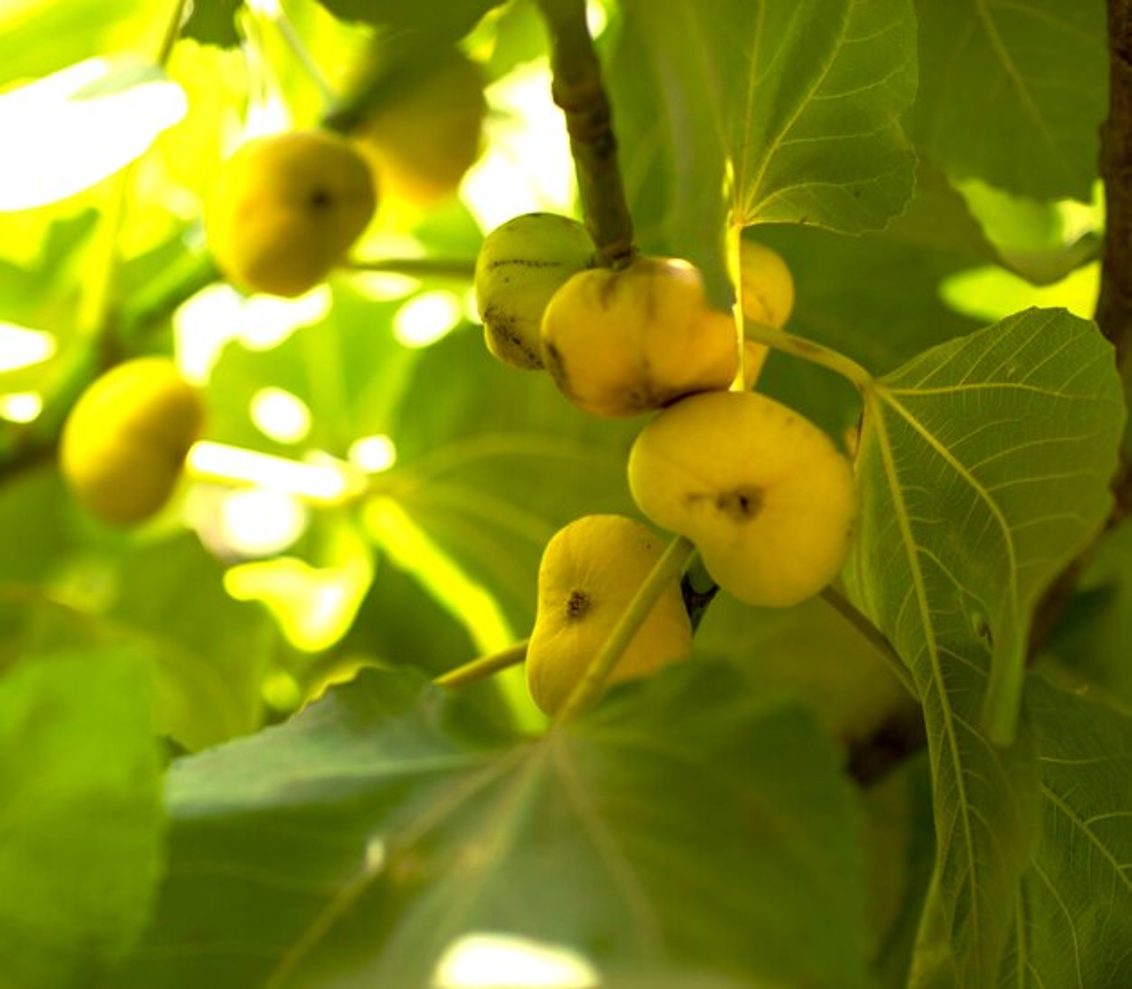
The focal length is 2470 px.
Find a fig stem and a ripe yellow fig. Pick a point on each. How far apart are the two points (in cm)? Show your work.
Fig stem: pixel (626, 628), depth ≈ 44.6 cm
Ripe yellow fig: pixel (749, 492), depth ≈ 44.5 cm
Difference across the image ≈ 3.3 cm
Depth difference = 44.6 − 44.5 = 0.1 cm
Distance = √(difference across the image² + depth difference²) = √(3.3² + 0.1²) = 3.3 cm
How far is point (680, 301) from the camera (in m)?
0.44
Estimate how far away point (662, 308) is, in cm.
43.6
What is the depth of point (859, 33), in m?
0.46
